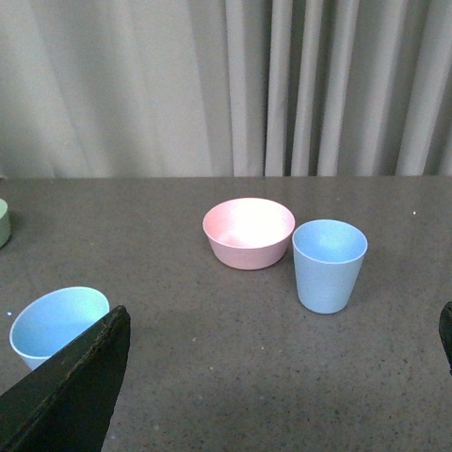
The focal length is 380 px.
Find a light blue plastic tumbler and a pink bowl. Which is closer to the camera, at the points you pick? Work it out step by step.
Light blue plastic tumbler: pixel (330, 247), depth ≈ 42.9 cm
Pink bowl: pixel (247, 230), depth ≈ 54.1 cm
Comparison: 42.9 < 54.1
Closer: light blue plastic tumbler
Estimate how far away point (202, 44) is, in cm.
58.2
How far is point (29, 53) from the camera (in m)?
0.598
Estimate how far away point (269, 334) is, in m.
0.391
